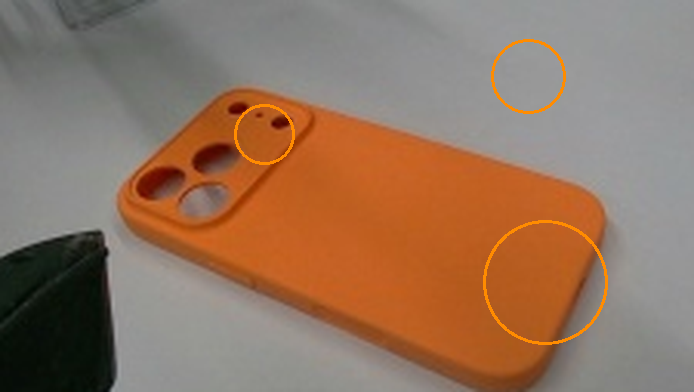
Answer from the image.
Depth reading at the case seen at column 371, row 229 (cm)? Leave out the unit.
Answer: 20.6
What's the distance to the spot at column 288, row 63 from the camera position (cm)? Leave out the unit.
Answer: 29.9
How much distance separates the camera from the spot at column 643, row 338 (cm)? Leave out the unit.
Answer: 18.1
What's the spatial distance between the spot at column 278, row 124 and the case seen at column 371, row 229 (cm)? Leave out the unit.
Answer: 6.5
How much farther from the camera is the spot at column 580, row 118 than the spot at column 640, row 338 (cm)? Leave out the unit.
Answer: 6.6
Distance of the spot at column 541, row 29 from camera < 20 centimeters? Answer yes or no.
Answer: no
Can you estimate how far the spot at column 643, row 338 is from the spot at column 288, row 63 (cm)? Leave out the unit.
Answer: 18.7
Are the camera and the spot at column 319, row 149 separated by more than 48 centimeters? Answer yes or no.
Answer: no
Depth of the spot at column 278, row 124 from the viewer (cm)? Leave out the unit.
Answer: 24.9
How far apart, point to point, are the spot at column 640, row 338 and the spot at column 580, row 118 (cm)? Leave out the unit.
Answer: 9.5
